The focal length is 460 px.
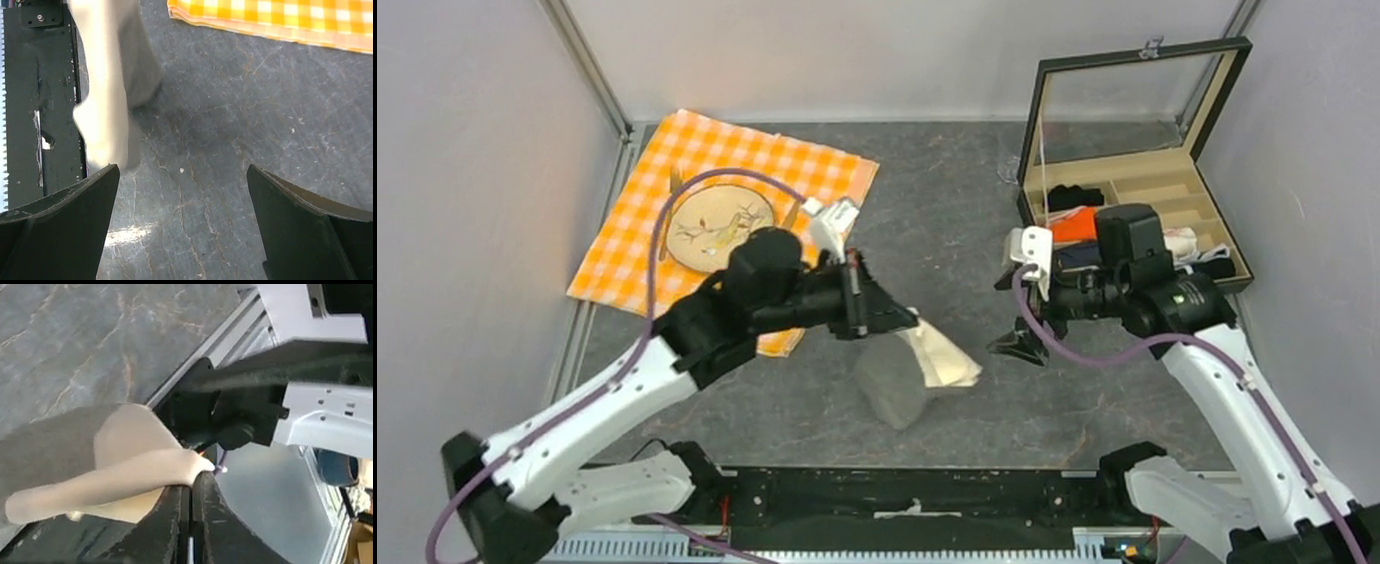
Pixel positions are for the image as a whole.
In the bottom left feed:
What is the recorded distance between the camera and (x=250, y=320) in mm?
741

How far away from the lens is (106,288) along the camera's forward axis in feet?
1.639

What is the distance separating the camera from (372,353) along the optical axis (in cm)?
21.6

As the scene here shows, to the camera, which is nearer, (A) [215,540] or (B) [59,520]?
(A) [215,540]

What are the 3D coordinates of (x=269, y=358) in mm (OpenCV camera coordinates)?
(46, -36, 252)

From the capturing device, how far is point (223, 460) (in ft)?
2.108

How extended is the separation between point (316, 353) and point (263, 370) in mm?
29

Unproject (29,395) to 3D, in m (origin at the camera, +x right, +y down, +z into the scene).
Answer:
(-0.140, -0.026, 0.418)

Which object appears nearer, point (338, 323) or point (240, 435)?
point (240, 435)

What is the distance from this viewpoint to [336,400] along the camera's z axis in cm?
46.9

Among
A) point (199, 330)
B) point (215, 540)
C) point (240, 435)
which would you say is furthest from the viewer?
point (199, 330)

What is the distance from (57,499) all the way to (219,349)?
537 mm

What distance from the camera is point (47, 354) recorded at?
43.6cm

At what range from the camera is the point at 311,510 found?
87.5cm

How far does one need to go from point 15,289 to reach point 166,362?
206 mm

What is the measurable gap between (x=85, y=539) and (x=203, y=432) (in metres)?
0.173

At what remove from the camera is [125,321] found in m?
0.520

